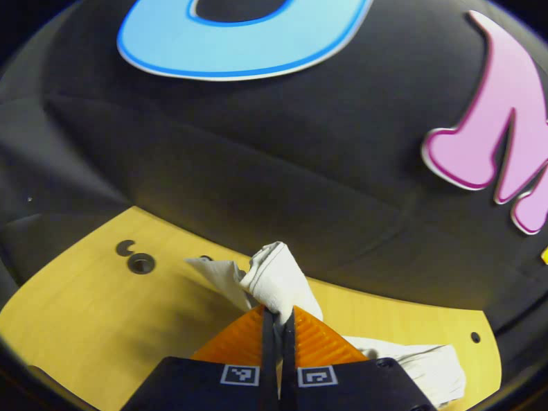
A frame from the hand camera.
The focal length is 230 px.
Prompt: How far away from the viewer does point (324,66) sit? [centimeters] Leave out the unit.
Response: 15.4

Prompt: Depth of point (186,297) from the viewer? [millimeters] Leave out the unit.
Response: 292

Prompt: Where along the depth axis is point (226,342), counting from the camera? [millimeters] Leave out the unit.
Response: 87

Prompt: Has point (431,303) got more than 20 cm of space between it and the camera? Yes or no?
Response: Yes

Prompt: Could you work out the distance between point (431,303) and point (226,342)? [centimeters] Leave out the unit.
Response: 50.4

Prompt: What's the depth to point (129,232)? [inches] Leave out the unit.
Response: 14.5

